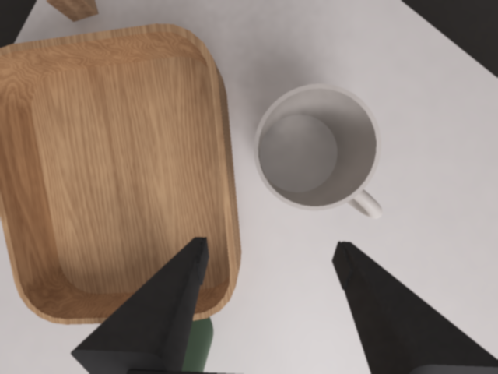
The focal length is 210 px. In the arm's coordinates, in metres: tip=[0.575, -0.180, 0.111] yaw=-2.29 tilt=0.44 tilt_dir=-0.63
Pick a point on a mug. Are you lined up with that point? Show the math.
Mug: at (319, 149)
Spot straight below the gripper: (266, 204)
Gap right in the picture: about 0.050 m
Gap up in the picture: about 0.058 m
Picture right, in the arm's axes = (cos(yaw), sin(yaw)) = (cos(-2.29), sin(-2.29)) = (-0.659, -0.752)
Picture up, in the arm's axes = (-sin(yaw), cos(yaw)) = (0.752, -0.659)
Move = gap right * picture right + gap up * picture up = 0.050 * (-0.659, -0.752) + 0.058 * (0.752, -0.659) = (0.011, -0.076) m
Target = tip + move = (0.575, -0.180) + (0.011, -0.076) = (0.586, -0.256) m
Length of the move = sqrt(0.011^2 + (-0.076)^2) = 0.077 m
Lined up (within 0.02 m)? 0.077 >= 0.02, so no
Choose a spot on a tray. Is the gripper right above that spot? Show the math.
Tray: at (114, 168)
Spot straight below the gripper: (266, 204)
Gap right in the picture: about -0.166 m
Gap up in the picture: about 0.035 m
Picture right, in the arm's axes = (cos(yaw), sin(yaw)) = (cos(-2.29), sin(-2.29)) = (-0.659, -0.752)
Picture up, in the arm's axes = (-sin(yaw), cos(yaw)) = (0.752, -0.659)
Move = gap right * picture right + gap up * picture up = -0.166 * (-0.659, -0.752) + 0.035 * (0.752, -0.659) = (0.136, 0.102) m
Target = tip + move = (0.575, -0.180) + (0.136, 0.102) = (0.711, -0.078) m
Length of the move = sqrt(0.136^2 + 0.102^2) = 0.170 m
Lined up (within 0.02 m)? 0.170 >= 0.02, so no
